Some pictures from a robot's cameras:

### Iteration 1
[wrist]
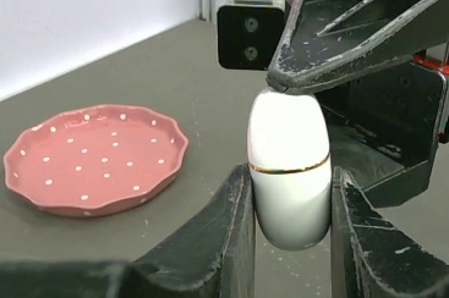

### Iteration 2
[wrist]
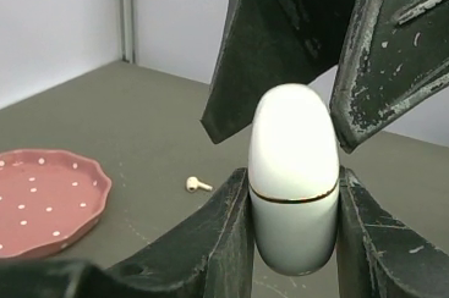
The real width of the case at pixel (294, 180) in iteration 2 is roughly 2 centimetres.
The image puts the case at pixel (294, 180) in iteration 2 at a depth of 11 centimetres.
